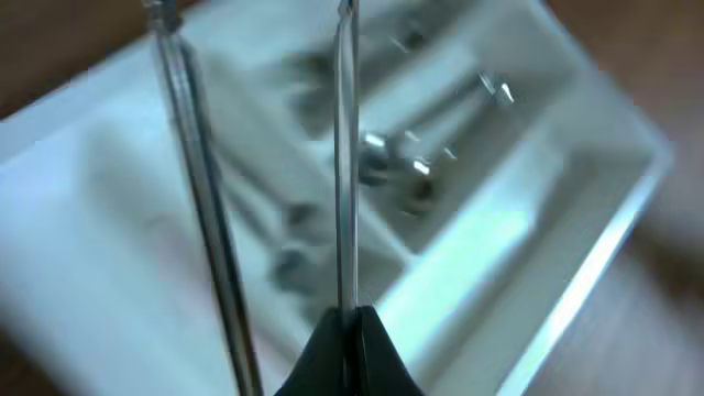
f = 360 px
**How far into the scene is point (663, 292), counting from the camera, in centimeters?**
35.7 centimeters

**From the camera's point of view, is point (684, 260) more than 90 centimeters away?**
No

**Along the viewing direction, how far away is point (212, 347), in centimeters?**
23.9 centimeters

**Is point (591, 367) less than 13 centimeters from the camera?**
No

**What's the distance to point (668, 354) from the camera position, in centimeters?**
34.3 centimeters

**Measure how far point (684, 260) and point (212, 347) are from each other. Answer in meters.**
0.466 meters

